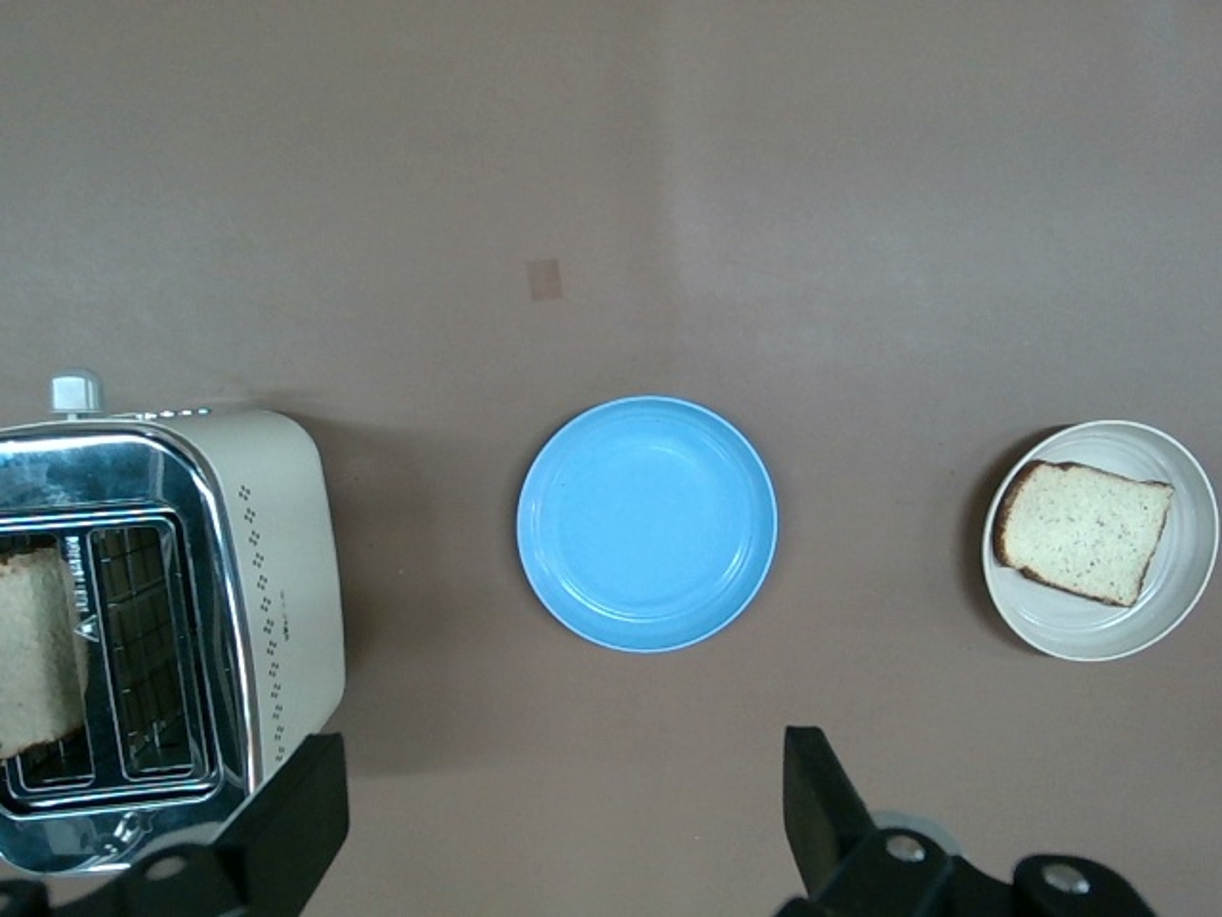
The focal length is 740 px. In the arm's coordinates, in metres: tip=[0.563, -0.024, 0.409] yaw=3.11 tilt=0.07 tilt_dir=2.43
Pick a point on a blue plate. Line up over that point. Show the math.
Blue plate: pixel (646, 507)
Where the gripper would land: (575, 478)
Gap right in the image: about 0.055 m
Gap up in the image: about -0.024 m
Image right, in the arm's axes = (cos(yaw), sin(yaw)) = (cos(3.11), sin(3.11)) = (-1.000, 0.032)
Image up, in the arm's axes = (-sin(yaw), cos(yaw)) = (-0.032, -1.000)
Move = gap right * image right + gap up * image up = 0.055 * (-1.000, 0.032) + (-0.024) * (-0.032, -1.000) = (-0.054, 0.026) m
Target = tip + move = (0.563, -0.024) + (-0.054, 0.026) = (0.509, 0.002) m
Length of the move = sqrt((-0.054)^2 + 0.026^2) = 0.060 m
Lined up before the move (within 0.02 m)? 0.060 >= 0.02, so no
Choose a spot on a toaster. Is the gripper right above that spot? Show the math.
Toaster: pixel (184, 516)
Where the gripper would land: (575, 478)
Gap right in the image: about -0.205 m
Gap up in the image: about 0.010 m (measured parallel to the ground, though from here the point appears below the landing spot)
Image right, in the arm's axes = (cos(yaw), sin(yaw)) = (cos(3.11), sin(3.11)) = (-1.000, 0.032)
Image up, in the arm's axes = (-sin(yaw), cos(yaw)) = (-0.032, -1.000)
Move = gap right * image right + gap up * image up = -0.205 * (-1.000, 0.032) + 0.010 * (-0.032, -1.000) = (0.205, -0.017) m
Target = tip + move = (0.563, -0.024) + (0.205, -0.017) = (0.768, -0.041) m
Length of the move = sqrt(0.205^2 + (-0.017)^2) = 0.206 m
Lined up (within 0.02 m)? 0.206 >= 0.02, so no
